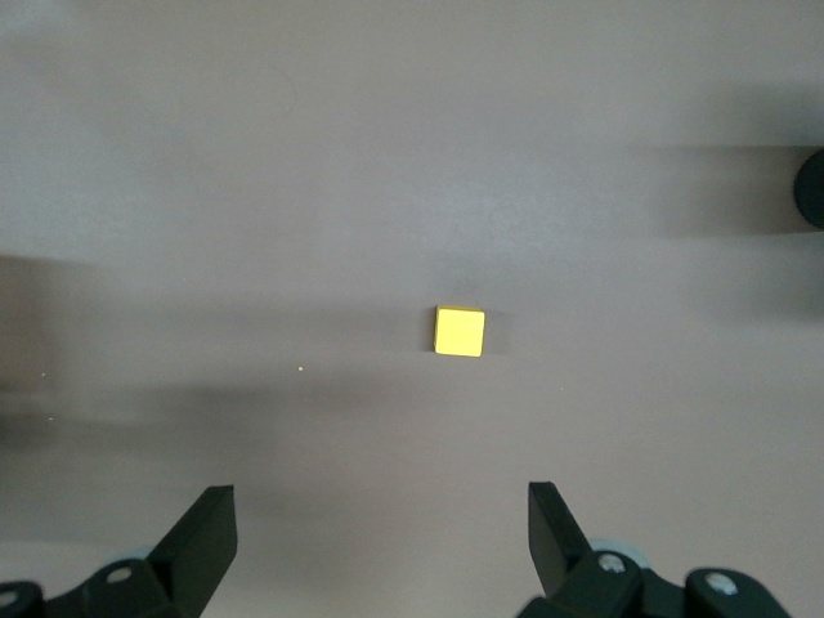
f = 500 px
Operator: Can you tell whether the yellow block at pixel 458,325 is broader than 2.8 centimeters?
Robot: yep
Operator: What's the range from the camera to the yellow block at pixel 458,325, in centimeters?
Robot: 53.5 centimeters
